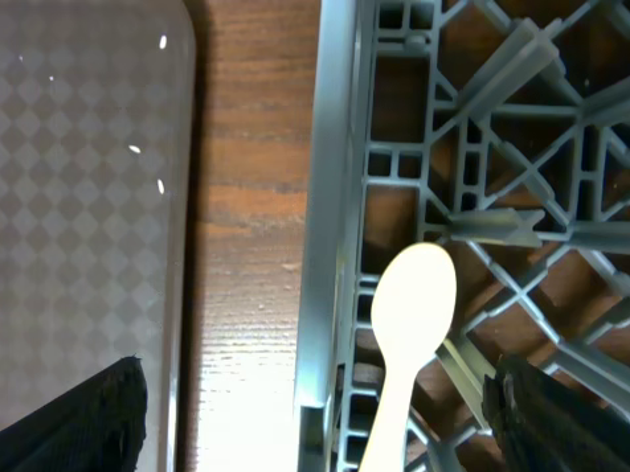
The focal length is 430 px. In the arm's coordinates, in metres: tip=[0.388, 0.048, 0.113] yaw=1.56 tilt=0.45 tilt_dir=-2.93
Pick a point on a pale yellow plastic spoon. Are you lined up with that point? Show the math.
Pale yellow plastic spoon: at (413, 304)
Spot straight below the gripper: (319, 364)
Offset right in the picture: about 0.033 m
Offset up in the picture: about 0.007 m
Picture right, in the arm's axes = (cos(yaw), sin(yaw)) = (cos(1.56), sin(1.56)) = (0.011, 1.000)
Picture up, in the arm's axes = (-sin(yaw), cos(yaw)) = (-1.000, 0.011)
Move = offset right * picture right + offset up * picture up = 0.033 * (0.011, 1.000) + 0.007 * (-1.000, 0.011) = (-0.007, 0.033) m
Goal = tip + move = (0.388, 0.048) + (-0.007, 0.033) = (0.381, 0.081) m
Distance to move = sqrt((-0.007)^2 + 0.033^2) = 0.034 m
Lined up (within 0.02 m)? 0.034 >= 0.02, so no
